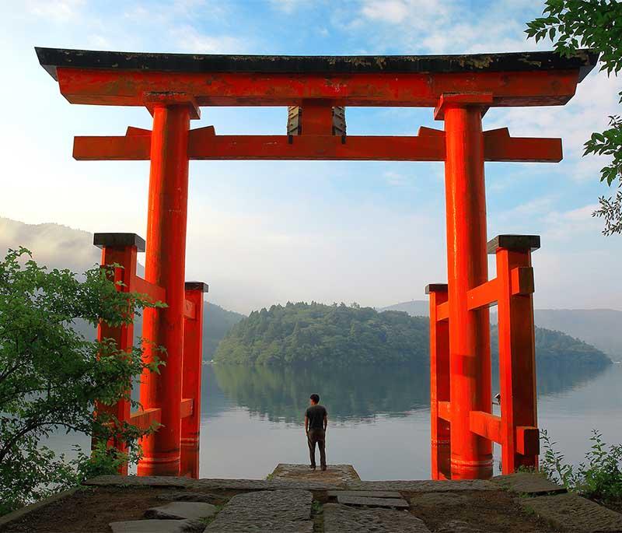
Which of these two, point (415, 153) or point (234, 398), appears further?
point (234, 398)

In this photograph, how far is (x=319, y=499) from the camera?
436cm

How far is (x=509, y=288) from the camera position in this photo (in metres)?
5.91

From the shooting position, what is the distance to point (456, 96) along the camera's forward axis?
7973mm

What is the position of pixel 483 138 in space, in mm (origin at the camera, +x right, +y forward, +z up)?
(2241, 8102, 1659)

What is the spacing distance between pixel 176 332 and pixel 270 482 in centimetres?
307

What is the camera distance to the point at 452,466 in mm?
7395

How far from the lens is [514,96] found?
317 inches

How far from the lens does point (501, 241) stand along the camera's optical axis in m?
5.93

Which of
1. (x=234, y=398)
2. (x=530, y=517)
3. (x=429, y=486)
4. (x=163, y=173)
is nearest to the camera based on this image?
(x=530, y=517)

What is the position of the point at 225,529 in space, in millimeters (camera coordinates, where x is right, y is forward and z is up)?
(-474, 3467, -1463)

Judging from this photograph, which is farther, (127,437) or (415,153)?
(415,153)

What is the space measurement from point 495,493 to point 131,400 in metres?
3.16

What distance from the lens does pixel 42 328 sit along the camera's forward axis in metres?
4.81

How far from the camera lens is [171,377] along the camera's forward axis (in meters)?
7.47

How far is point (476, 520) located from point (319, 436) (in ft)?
16.9

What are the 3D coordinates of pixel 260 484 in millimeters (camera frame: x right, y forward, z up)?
(-401, 4902, -1714)

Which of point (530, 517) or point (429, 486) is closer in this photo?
point (530, 517)

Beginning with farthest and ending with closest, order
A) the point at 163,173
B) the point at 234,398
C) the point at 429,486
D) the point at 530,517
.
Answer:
1. the point at 234,398
2. the point at 163,173
3. the point at 429,486
4. the point at 530,517

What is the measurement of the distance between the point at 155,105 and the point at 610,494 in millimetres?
6590

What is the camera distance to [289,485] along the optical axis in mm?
4832

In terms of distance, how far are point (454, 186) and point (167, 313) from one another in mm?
3904

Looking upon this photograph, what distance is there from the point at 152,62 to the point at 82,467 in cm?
504
